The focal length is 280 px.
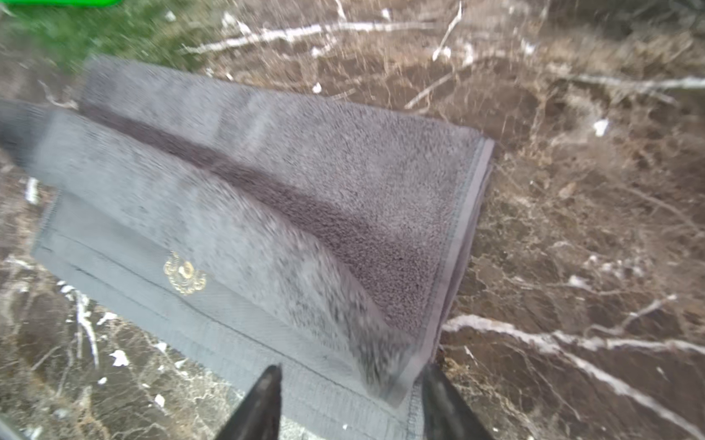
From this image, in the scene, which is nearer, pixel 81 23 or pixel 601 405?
pixel 601 405

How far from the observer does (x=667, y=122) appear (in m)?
0.185

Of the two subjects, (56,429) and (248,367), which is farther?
(56,429)

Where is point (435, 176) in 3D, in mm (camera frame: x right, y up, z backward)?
(58, 28, -197)

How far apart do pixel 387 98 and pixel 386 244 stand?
0.390 ft

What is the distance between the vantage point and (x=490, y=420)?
0.169 meters

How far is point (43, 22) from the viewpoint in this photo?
1.306 ft

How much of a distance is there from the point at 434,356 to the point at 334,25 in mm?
279

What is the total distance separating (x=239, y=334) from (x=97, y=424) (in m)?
0.144

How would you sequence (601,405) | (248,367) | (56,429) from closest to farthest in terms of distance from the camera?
(601,405) < (248,367) < (56,429)

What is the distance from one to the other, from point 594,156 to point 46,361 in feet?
1.562

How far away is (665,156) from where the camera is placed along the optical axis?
18.0cm

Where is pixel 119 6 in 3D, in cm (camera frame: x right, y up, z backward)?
(-30.4, 26.1, -36.4)

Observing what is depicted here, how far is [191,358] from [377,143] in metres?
0.215

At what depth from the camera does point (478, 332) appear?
18.1 cm

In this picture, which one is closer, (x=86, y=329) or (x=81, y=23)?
(x=86, y=329)

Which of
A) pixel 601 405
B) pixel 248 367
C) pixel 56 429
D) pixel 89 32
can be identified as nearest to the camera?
pixel 601 405

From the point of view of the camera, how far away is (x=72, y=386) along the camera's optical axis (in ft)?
0.799

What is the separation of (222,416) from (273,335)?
0.216 ft

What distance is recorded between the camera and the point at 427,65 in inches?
9.27

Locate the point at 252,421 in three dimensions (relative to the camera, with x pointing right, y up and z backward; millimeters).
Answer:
(-25, -46, -69)

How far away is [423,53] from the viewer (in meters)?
0.239

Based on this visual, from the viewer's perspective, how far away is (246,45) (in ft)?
0.955
